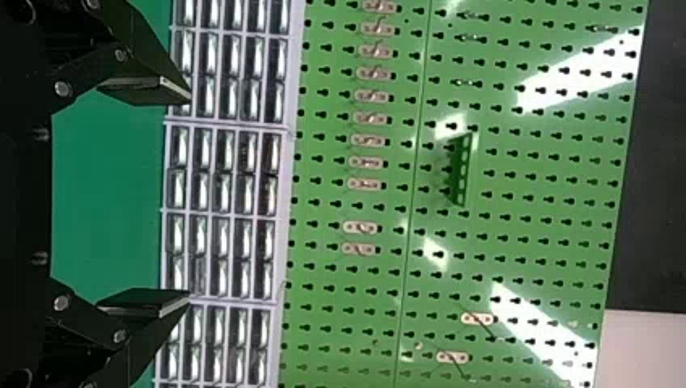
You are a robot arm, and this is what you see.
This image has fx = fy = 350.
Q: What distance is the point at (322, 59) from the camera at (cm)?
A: The camera is 78.2cm from the point at (322, 59).
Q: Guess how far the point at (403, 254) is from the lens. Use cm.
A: About 81.7cm.
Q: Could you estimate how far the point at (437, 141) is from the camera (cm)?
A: Somewhere near 80.1cm.
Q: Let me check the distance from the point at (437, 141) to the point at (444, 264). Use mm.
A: About 287mm.
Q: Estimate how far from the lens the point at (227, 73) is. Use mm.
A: It's 631mm away.
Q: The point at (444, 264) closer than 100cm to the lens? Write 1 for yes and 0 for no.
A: 1
